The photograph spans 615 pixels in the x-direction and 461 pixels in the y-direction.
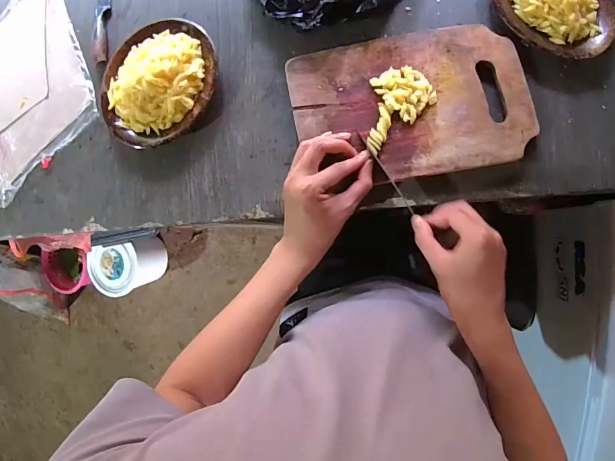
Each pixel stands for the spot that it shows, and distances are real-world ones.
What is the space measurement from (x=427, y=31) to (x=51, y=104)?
61.6 cm

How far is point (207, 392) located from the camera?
0.443m

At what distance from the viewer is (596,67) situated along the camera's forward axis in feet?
1.389

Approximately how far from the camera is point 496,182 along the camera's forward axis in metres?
0.469

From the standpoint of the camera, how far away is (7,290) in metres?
1.240

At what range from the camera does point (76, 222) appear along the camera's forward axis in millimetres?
588

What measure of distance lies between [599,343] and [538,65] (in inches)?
17.54

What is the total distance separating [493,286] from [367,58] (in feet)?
1.003

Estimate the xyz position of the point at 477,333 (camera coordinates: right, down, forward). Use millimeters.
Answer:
(167, 101, 372)

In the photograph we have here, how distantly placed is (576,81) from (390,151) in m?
0.279

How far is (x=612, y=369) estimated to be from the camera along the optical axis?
0.502 meters

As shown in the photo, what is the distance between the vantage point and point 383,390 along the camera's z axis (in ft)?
1.036

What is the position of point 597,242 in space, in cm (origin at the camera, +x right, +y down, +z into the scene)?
(48.5, 2.2, 56.6)

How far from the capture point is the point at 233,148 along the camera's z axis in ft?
1.730

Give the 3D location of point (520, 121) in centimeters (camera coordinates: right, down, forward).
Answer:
(25.7, -13.0, 43.6)

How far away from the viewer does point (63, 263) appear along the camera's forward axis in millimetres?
1481

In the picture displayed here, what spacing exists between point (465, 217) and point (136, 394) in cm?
36.5
